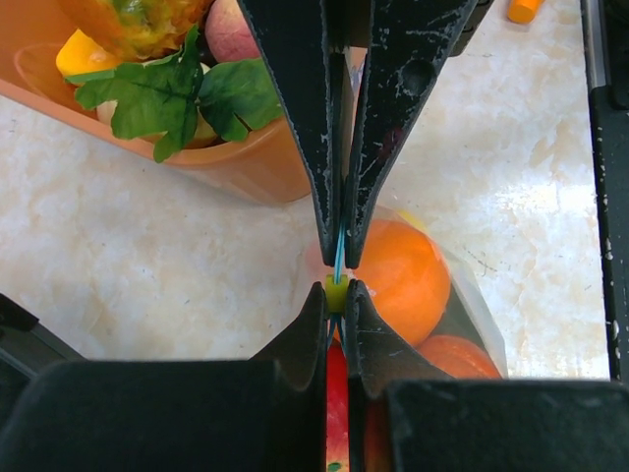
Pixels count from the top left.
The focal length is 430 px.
Prompt: Okay, point (86, 120) versus point (65, 31): which one's closer to the camera?
Response: point (86, 120)

Prompt: Okay, point (133, 247) versus point (387, 141): which one's closer to the camera?
Response: point (387, 141)

Prompt: Please tell me the depth of point (200, 213) as seen from the camera. Answer in mm. Roughly is fine. Number only.
Response: 421

Prompt: Between point (387, 141) and point (65, 31), how far is it (mm)? Roughly is fine. Number only.
Response: 383

Prompt: What's the z-distance of point (265, 219) from the camera (mm)? Roughly is fine. Number only.
Response: 405

Prompt: How far is point (178, 227) from me, looking through this camera (mm)? Roughly is fine. Number only.
Response: 423

Prompt: how far away is point (178, 227) from point (86, 120)
Answer in mm. Roughly is fine. Number only.
Response: 177

